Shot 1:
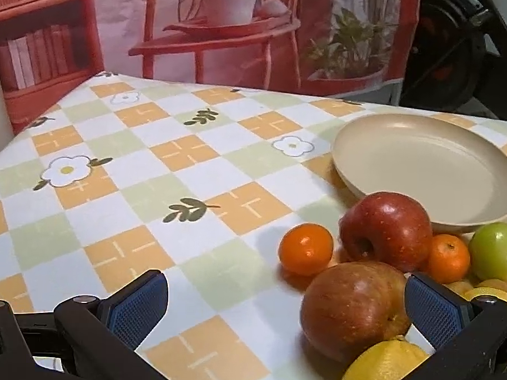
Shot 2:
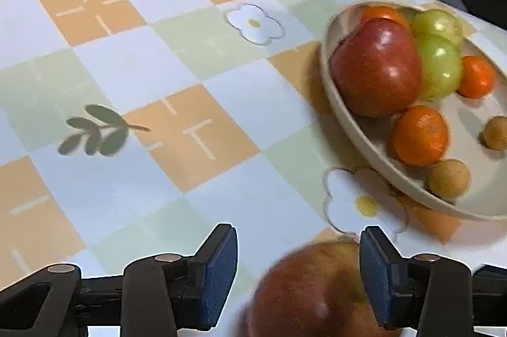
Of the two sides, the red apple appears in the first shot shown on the right.
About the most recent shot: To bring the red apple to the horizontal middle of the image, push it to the left.
